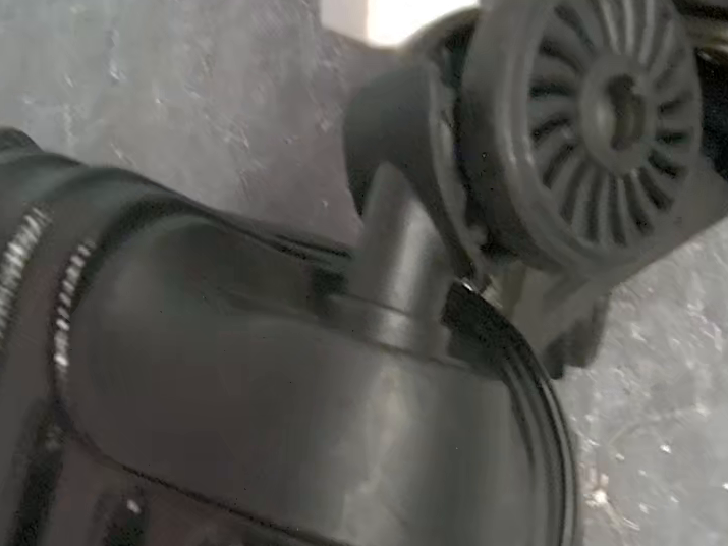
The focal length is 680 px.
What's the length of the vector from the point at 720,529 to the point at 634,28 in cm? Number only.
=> 21.4
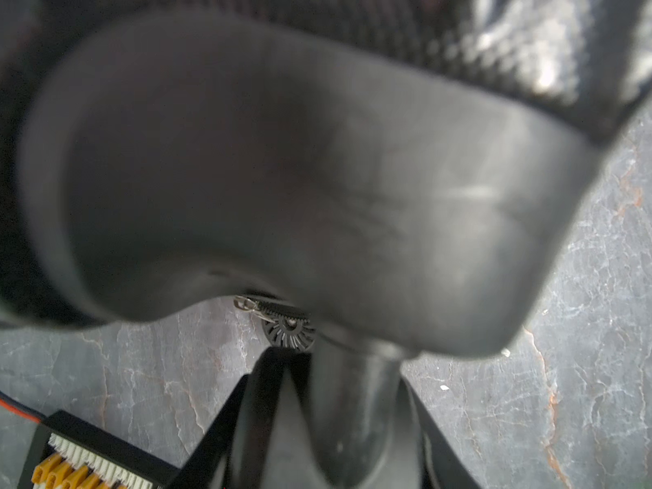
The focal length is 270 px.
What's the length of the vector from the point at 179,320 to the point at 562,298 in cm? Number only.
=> 33.9
